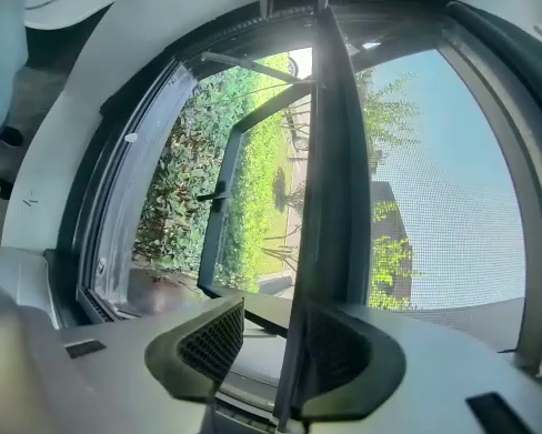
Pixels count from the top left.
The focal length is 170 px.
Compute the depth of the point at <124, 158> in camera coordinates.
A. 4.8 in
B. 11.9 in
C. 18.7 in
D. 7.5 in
B
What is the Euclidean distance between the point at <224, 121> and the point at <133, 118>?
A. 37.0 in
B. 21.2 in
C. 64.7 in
B
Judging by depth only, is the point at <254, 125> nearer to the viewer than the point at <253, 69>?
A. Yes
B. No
B
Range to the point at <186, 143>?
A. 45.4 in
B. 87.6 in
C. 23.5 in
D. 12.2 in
C
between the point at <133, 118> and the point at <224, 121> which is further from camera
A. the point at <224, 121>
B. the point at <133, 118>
A
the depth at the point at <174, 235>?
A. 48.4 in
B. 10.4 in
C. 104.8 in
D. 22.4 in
D
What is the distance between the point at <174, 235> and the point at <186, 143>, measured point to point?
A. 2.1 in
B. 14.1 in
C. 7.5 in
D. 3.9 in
B
